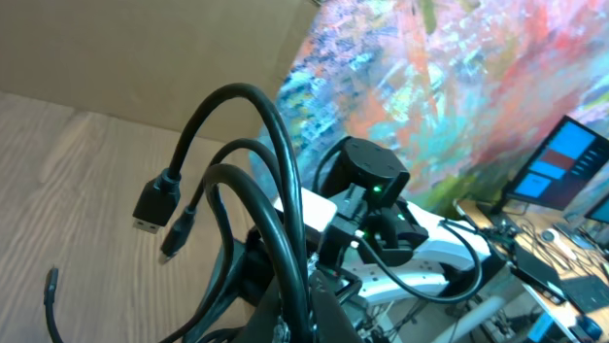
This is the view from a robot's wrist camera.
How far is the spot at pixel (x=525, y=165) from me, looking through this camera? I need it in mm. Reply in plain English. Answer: The spot at pixel (x=525, y=165) lies at roughly 1212 millimeters from the camera.
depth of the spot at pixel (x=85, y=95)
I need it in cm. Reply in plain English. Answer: The distance between the lens and the spot at pixel (x=85, y=95) is 71.5 centimeters.
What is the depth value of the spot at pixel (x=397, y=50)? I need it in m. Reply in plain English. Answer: From the lens, the spot at pixel (x=397, y=50) is about 0.887 meters away.
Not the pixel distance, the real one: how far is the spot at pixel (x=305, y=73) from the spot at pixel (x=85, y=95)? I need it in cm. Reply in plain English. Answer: distance from the spot at pixel (x=305, y=73) to the spot at pixel (x=85, y=95) is roughly 53.0 centimeters
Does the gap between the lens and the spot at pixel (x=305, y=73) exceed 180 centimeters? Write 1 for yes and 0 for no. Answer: 0
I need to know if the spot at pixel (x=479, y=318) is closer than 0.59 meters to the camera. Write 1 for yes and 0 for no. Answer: 0
